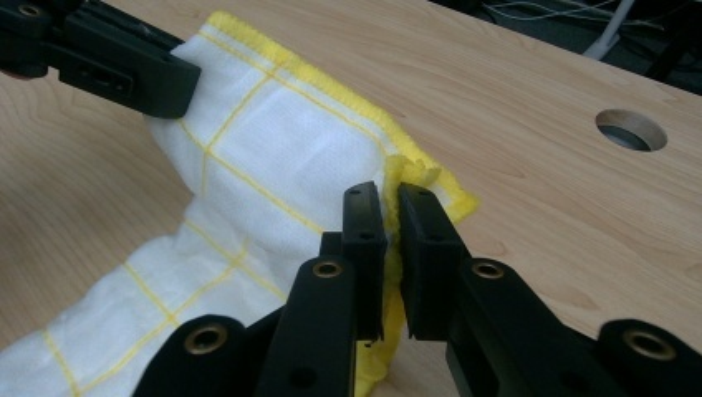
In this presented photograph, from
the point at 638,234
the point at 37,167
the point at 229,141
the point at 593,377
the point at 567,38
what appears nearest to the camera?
the point at 593,377

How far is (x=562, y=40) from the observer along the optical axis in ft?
5.096

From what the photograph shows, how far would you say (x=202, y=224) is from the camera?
19.9cm

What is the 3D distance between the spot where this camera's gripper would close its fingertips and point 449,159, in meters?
0.159

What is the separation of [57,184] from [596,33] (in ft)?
6.567

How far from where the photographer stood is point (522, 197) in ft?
0.767

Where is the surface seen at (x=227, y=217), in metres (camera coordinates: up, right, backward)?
(-0.006, -0.039, -0.116)

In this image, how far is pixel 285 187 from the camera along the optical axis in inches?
4.03

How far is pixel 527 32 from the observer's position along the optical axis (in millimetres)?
1595

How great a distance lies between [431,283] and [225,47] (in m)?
0.104

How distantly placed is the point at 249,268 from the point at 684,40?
1.089 metres

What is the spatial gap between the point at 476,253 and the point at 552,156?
0.108 m

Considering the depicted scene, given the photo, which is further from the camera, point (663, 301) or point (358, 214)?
point (663, 301)

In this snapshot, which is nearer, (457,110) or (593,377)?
(593,377)

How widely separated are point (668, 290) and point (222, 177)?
9.23 inches

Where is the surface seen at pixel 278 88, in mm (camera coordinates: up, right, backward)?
(36, -23, -118)

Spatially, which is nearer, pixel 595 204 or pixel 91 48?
pixel 91 48

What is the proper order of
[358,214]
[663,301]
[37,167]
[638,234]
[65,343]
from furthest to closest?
[37,167] > [638,234] > [663,301] > [65,343] > [358,214]

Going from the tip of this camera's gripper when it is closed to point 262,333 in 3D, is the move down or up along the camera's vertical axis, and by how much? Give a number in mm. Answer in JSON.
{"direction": "down", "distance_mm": 17}

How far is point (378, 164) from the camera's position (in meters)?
0.100

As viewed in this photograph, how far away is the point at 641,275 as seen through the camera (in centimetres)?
20.0

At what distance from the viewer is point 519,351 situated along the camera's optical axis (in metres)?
0.050

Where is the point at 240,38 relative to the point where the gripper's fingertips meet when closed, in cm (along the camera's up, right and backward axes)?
(6.2, -4.7, -1.1)

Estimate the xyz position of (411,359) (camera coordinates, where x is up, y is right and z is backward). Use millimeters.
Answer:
(-77, 29, -172)

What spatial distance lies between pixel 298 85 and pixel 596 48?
5.837ft

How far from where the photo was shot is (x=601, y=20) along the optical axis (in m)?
1.599

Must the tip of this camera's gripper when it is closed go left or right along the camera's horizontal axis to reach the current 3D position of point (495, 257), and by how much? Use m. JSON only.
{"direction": "right", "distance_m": 0.074}
